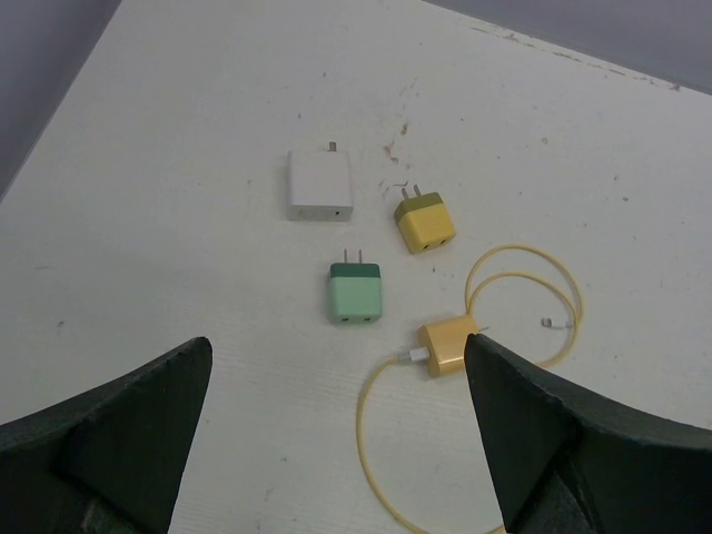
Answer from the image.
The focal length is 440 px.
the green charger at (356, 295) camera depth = 34.1 centimetres
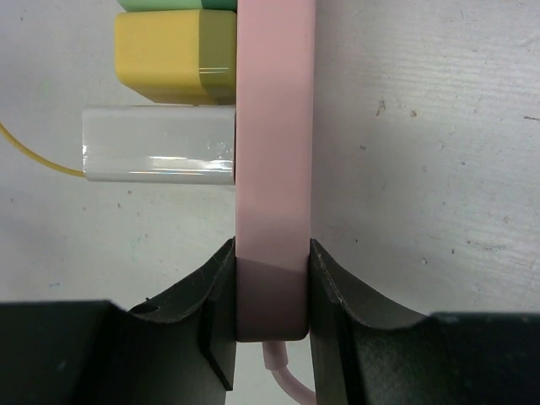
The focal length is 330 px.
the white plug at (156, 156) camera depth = 11.2 centimetres
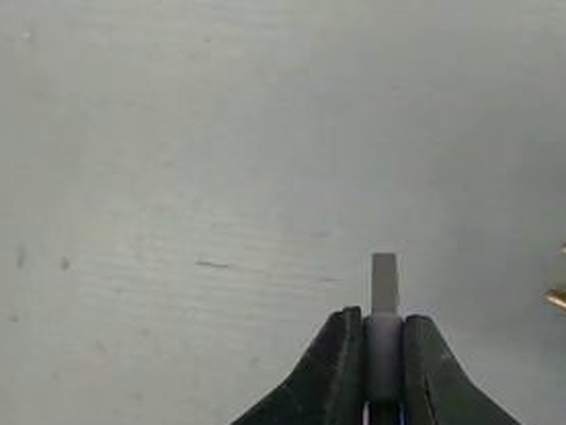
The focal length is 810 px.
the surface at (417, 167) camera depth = 19.9 centimetres
